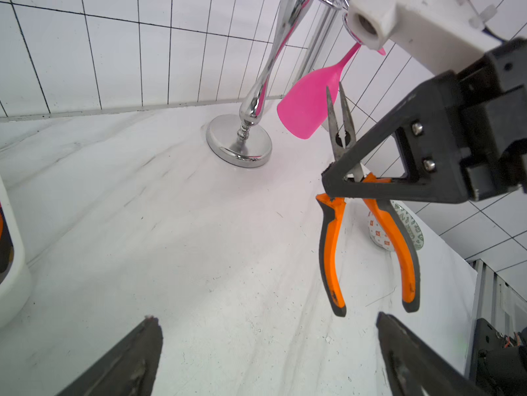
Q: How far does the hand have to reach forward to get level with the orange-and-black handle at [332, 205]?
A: Estimated 2.7 in.
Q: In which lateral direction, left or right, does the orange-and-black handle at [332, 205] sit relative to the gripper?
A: Should be right.
